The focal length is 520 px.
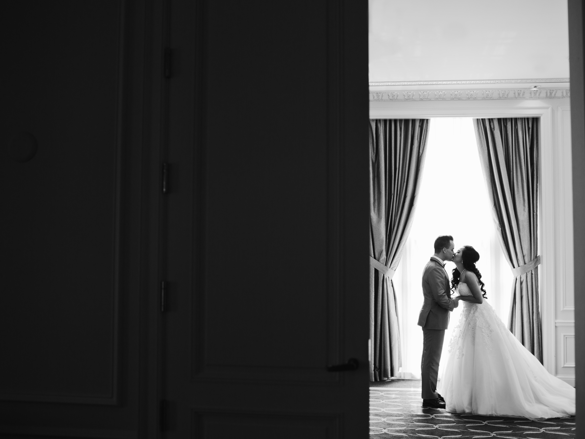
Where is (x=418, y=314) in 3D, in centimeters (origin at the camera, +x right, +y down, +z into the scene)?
(146, 110, 604)

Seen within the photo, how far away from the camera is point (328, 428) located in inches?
73.8

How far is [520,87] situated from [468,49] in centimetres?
128

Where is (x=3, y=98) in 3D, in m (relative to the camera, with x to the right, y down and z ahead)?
(-1.18, -0.49, 2.12)

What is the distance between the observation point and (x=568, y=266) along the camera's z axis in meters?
5.66

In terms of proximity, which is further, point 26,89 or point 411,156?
point 411,156

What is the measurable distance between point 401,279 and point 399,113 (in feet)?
6.25

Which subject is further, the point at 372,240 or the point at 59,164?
the point at 372,240

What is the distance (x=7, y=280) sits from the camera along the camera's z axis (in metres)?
2.06

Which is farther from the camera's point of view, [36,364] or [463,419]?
[463,419]

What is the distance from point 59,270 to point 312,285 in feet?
3.25

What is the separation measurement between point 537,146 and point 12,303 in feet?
18.3

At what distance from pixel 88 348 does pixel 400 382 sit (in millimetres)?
4554

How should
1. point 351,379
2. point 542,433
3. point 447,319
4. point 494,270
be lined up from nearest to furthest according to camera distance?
point 351,379 → point 542,433 → point 447,319 → point 494,270

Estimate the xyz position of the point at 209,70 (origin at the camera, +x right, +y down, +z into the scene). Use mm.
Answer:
(-323, -579, 2029)

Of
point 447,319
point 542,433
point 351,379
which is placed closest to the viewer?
point 351,379

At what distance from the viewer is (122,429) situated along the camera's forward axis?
1956 mm

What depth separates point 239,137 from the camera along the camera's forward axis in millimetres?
1989

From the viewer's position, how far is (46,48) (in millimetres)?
2103

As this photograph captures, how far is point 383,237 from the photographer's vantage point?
596 centimetres

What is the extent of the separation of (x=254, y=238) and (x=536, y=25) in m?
3.69

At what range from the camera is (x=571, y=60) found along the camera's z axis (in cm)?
196

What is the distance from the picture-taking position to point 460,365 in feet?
15.4
